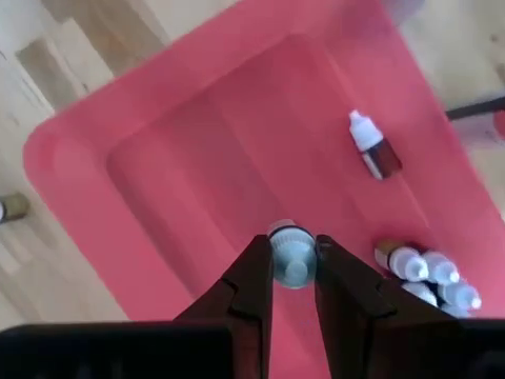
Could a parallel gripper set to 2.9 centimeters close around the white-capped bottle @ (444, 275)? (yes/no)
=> Yes.
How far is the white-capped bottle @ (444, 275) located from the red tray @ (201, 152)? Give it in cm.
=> 16.8 centimeters.
